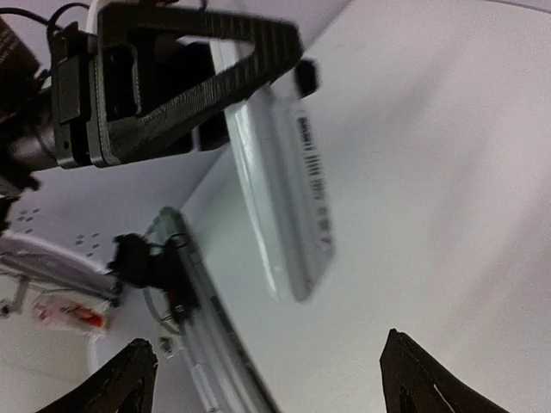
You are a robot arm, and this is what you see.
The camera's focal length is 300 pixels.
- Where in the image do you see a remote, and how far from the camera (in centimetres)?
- x=279, y=185, 11.6 cm
